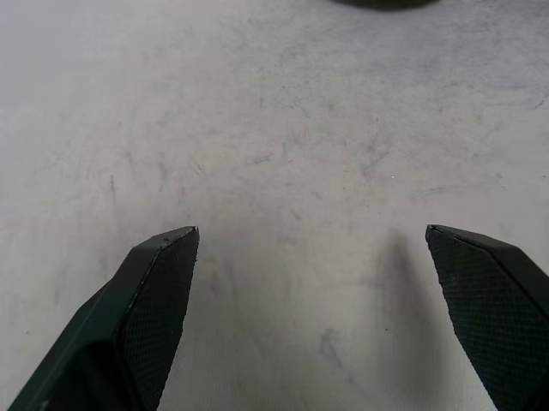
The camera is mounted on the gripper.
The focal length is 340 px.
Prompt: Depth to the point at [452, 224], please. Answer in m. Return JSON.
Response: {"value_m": 0.088}

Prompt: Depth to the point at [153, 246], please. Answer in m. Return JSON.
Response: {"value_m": 0.074}

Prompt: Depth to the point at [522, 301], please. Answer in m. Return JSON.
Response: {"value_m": 0.058}

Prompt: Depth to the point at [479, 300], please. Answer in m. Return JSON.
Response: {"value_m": 0.071}

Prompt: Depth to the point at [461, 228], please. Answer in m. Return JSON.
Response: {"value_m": 0.087}

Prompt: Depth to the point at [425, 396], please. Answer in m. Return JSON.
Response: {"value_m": 0.068}

